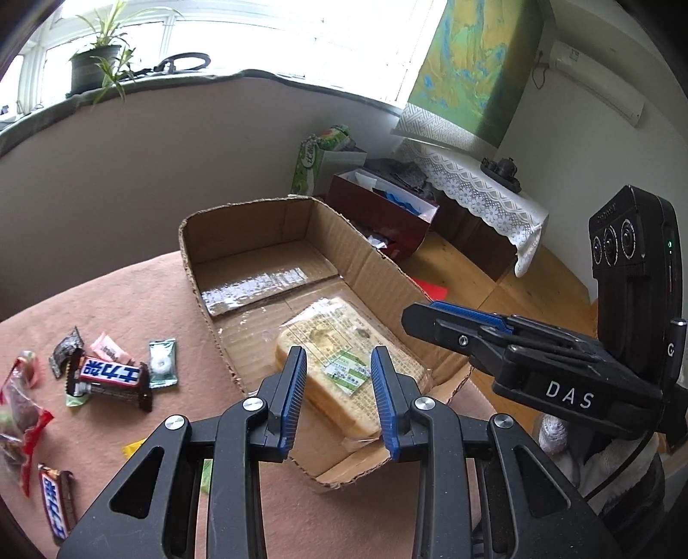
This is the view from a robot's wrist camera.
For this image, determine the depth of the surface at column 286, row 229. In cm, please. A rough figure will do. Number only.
32
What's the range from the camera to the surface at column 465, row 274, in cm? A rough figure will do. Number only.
91
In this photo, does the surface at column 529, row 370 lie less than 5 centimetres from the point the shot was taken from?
No.
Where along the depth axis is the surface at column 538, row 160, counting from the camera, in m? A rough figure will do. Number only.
1.47
